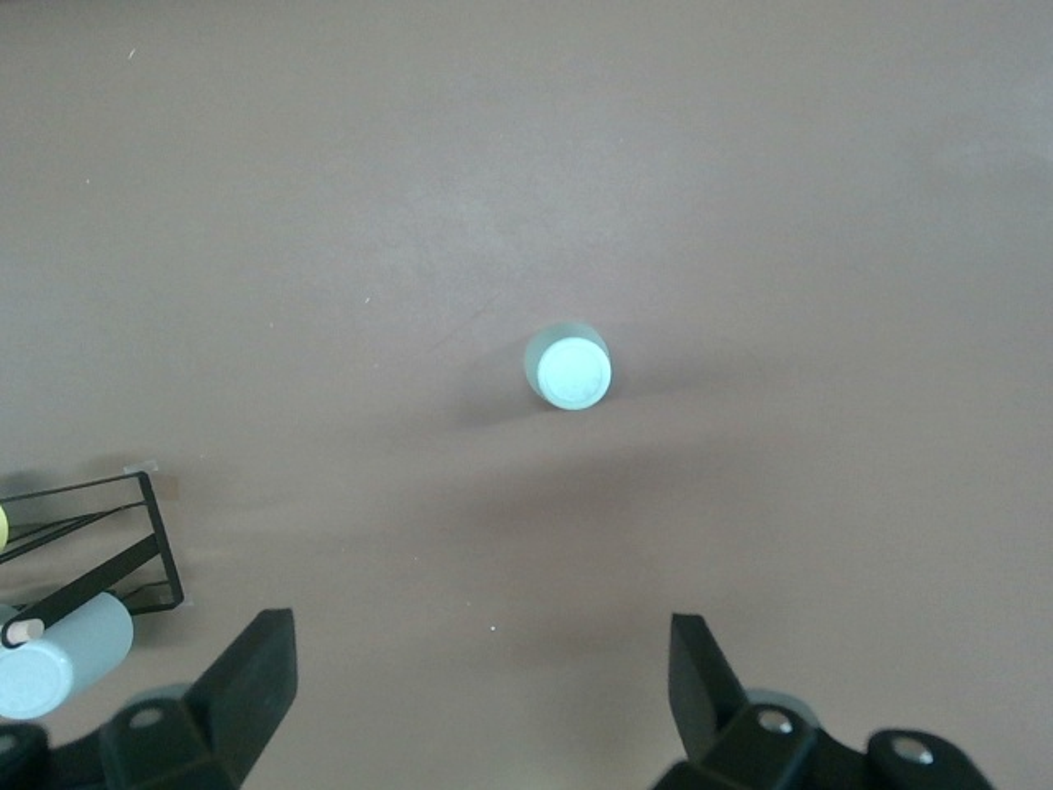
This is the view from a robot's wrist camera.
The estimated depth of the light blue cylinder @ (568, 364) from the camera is four hundred eighty-six millimetres.
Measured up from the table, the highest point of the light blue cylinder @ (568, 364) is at eighty-eight millimetres.
